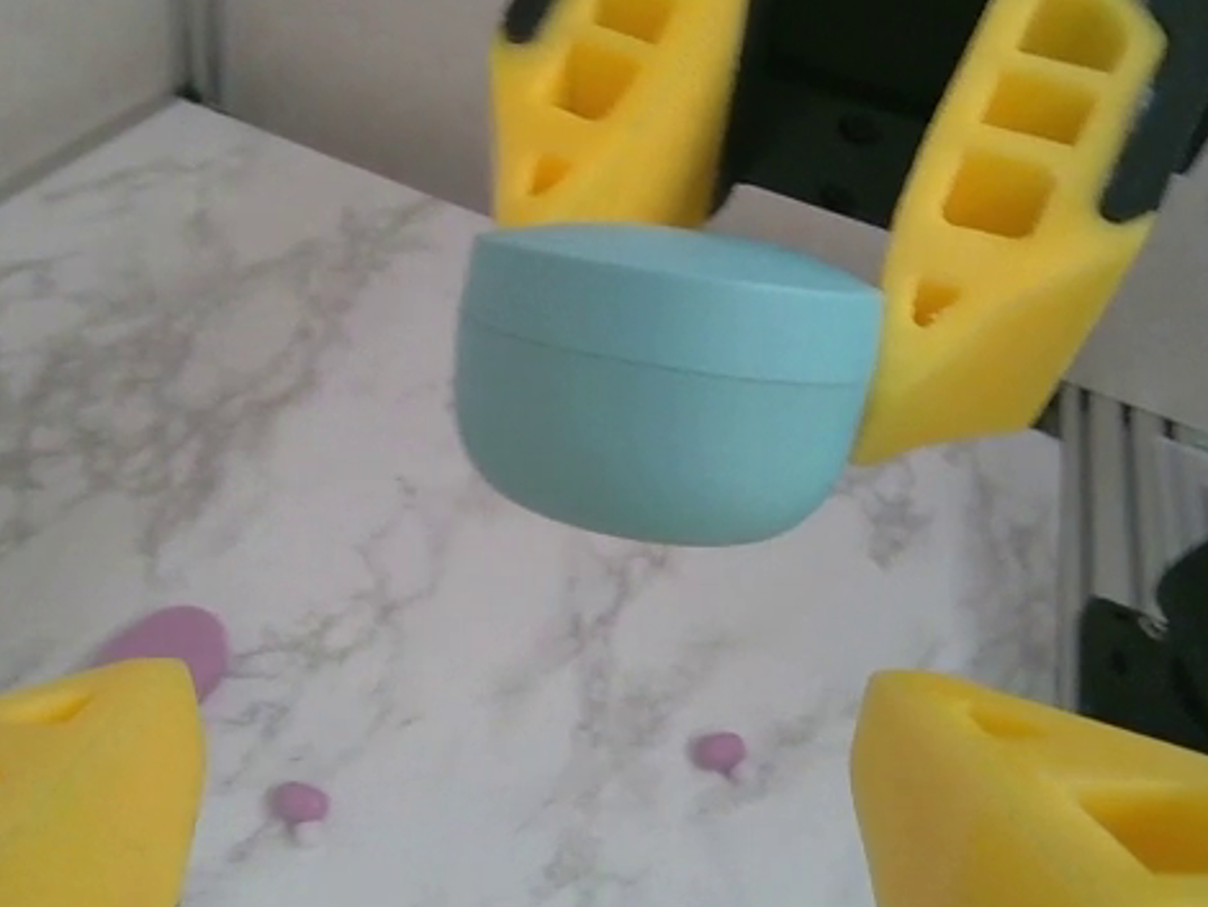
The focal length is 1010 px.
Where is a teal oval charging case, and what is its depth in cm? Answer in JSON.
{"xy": [666, 381], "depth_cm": 8.1}
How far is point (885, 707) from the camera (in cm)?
8.6
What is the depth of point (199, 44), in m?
0.823
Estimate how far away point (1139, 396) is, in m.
0.702
